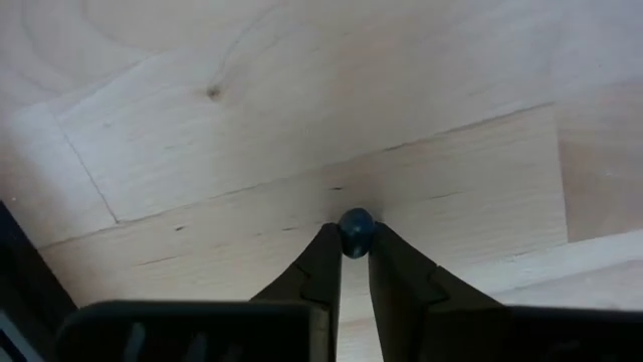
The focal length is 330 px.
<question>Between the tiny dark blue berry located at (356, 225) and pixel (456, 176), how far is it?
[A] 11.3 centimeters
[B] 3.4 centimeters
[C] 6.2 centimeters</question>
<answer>B</answer>
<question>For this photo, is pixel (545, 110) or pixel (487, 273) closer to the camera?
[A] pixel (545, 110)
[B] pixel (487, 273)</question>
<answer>A</answer>
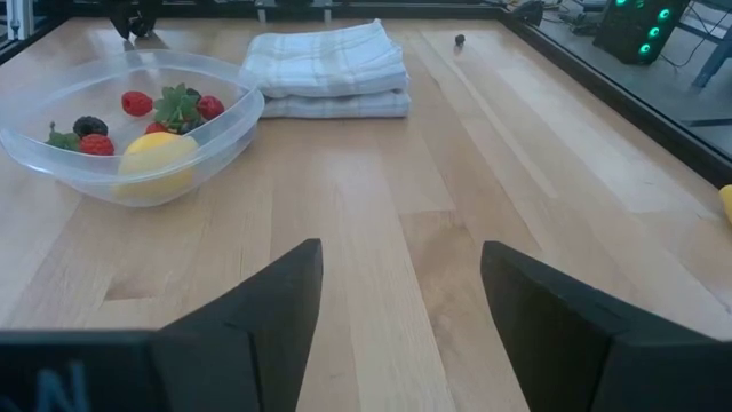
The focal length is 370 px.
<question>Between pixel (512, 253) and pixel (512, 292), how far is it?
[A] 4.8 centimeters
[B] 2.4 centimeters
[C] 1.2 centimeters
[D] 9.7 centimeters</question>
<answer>C</answer>
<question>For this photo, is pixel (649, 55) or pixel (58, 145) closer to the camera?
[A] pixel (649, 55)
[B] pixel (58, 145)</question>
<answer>B</answer>
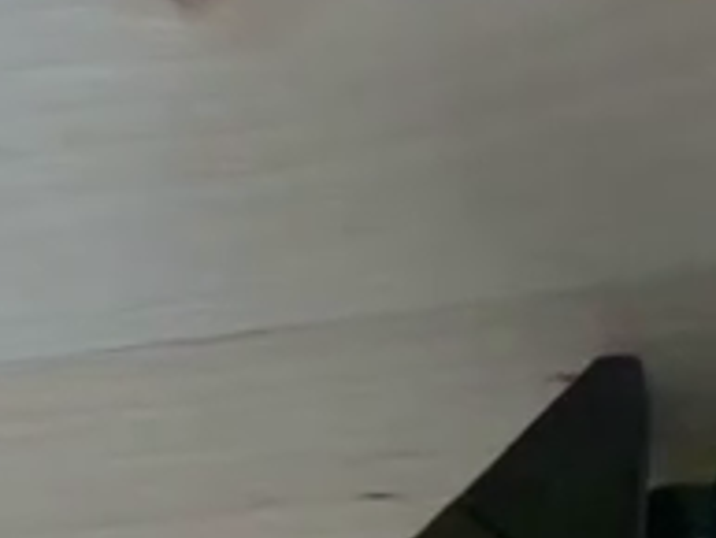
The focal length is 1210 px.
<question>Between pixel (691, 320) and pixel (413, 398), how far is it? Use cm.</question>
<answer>2.6 centimeters</answer>
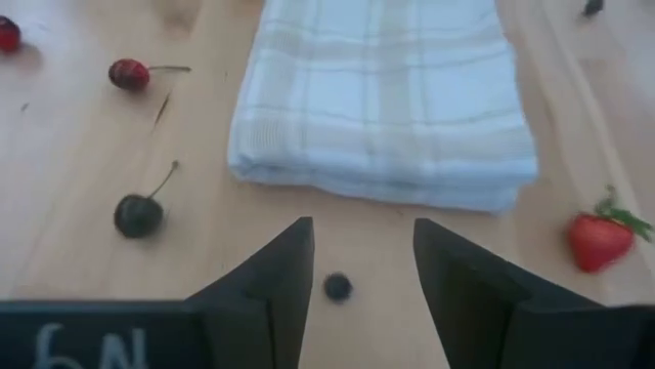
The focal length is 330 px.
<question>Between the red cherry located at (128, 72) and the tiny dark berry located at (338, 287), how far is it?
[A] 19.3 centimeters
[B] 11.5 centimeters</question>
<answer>A</answer>
